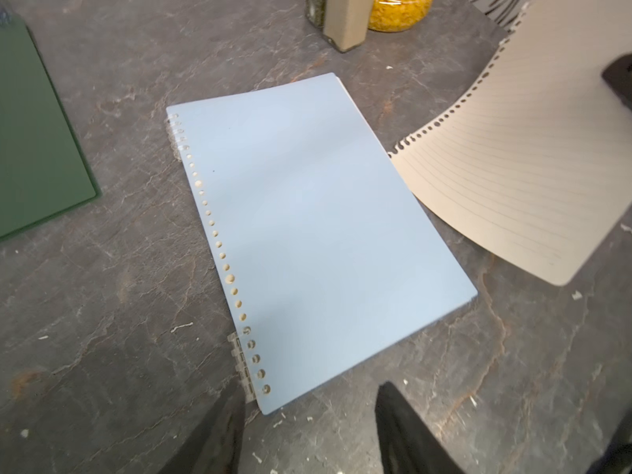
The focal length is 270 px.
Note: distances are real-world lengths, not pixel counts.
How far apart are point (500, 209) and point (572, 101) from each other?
95 millimetres

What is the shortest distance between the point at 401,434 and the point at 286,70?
1.113 ft

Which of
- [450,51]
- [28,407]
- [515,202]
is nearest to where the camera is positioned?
[28,407]

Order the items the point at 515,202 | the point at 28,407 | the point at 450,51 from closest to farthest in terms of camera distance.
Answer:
the point at 28,407 → the point at 515,202 → the point at 450,51

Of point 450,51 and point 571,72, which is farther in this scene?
point 450,51

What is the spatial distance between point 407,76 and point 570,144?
18.9 centimetres

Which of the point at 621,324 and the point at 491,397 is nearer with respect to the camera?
the point at 491,397

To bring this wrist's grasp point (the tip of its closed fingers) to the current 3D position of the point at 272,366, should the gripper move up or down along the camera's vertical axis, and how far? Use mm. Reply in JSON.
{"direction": "down", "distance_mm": 34}

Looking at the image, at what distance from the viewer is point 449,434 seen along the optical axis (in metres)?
0.182

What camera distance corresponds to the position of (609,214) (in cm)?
17.7

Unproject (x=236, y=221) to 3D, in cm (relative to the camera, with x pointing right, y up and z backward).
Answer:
(-6.9, 1.2, -22.8)

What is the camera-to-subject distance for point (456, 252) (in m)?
0.239

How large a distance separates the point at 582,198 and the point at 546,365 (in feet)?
0.393

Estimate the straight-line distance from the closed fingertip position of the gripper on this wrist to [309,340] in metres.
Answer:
0.103

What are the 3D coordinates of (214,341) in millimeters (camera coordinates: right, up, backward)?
(-74, -71, -191)

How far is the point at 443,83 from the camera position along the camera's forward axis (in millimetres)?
330

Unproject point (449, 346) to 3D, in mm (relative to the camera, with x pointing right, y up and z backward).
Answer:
(103, -79, -206)

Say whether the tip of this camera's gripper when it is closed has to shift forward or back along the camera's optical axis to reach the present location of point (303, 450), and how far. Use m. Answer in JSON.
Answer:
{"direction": "forward", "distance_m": 0.075}

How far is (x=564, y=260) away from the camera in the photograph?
0.186 m

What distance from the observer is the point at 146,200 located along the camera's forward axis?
0.750 ft

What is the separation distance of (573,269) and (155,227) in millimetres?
312

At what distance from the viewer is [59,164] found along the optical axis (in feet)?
0.762

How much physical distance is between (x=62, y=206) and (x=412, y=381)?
0.307m

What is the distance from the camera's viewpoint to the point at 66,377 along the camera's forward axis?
17.3cm

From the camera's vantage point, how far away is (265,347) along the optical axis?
0.190 meters

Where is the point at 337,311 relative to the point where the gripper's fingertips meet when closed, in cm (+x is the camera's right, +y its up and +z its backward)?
(1.8, -0.3, -11.3)

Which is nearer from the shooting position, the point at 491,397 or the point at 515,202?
the point at 491,397
